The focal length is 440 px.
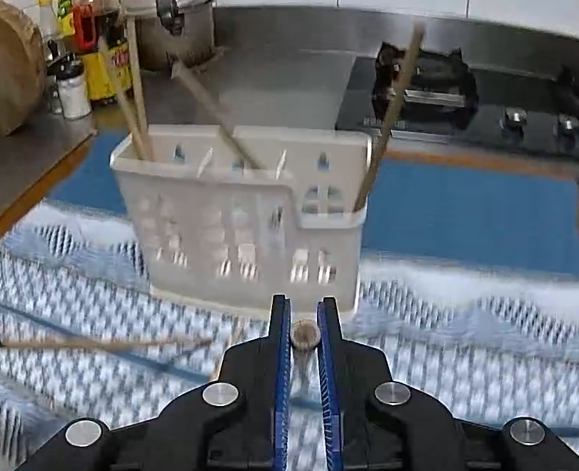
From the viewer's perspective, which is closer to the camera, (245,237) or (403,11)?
(245,237)

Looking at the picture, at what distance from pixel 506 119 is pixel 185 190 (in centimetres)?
61.9

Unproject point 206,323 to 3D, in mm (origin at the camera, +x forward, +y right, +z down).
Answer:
(377, -72, 78)

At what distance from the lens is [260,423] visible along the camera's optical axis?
0.07 m

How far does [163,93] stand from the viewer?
2.827 feet

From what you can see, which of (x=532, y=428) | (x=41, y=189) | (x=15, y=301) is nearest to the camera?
(x=532, y=428)

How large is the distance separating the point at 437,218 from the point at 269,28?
811mm

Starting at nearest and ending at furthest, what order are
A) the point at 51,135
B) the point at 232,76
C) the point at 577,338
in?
the point at 577,338 → the point at 51,135 → the point at 232,76

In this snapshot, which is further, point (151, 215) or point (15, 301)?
point (15, 301)

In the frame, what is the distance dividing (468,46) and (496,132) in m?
0.40

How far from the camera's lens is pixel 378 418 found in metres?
0.07

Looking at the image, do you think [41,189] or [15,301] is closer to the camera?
[15,301]

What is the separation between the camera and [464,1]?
0.91 m

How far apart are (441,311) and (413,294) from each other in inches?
1.24

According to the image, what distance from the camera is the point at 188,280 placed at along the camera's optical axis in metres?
0.38

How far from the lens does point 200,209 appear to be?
1.040 ft

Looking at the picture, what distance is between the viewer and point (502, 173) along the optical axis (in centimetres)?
49.5

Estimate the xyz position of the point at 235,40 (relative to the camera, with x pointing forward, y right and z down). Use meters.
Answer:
(1.087, -0.147, -0.518)

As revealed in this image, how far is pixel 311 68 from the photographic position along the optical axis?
0.95 metres

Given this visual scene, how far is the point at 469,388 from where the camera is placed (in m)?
0.31

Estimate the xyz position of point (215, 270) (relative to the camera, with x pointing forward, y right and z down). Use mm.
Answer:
(357, -60, 29)

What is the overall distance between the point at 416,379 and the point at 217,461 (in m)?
0.29

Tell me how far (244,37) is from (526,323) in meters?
1.00
